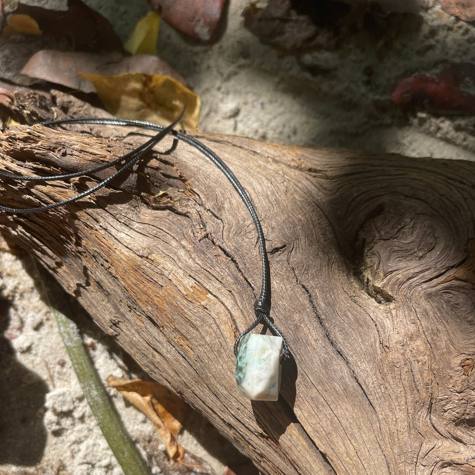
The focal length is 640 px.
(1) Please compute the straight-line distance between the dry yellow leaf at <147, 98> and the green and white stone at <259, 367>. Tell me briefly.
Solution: My estimate is 14.0 cm.
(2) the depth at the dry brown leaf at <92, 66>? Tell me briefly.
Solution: It's about 29.2 cm away.
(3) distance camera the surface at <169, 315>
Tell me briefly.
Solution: Roughly 24.7 cm.
